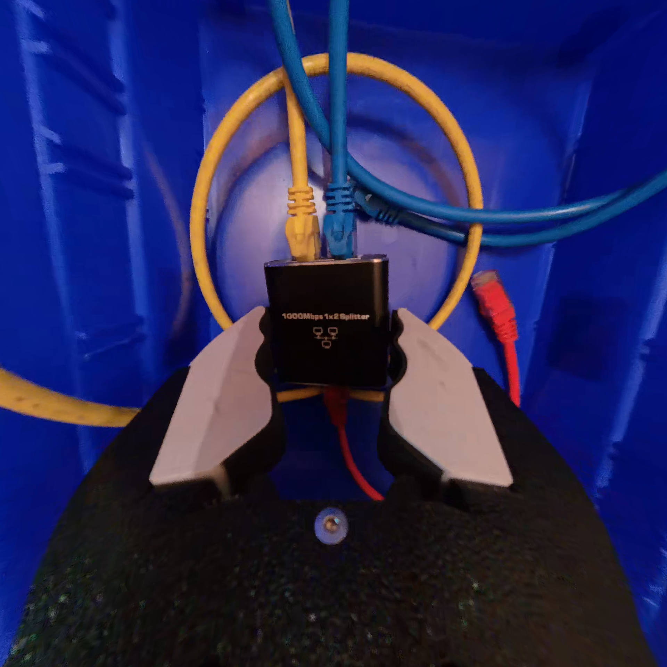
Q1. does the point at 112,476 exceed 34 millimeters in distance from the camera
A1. Yes.

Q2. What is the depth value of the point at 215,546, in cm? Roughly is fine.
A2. 5

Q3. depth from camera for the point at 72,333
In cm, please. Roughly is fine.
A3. 7

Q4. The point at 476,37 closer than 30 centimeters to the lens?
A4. Yes.

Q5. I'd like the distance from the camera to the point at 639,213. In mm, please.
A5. 116

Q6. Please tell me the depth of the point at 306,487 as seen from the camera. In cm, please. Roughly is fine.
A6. 18

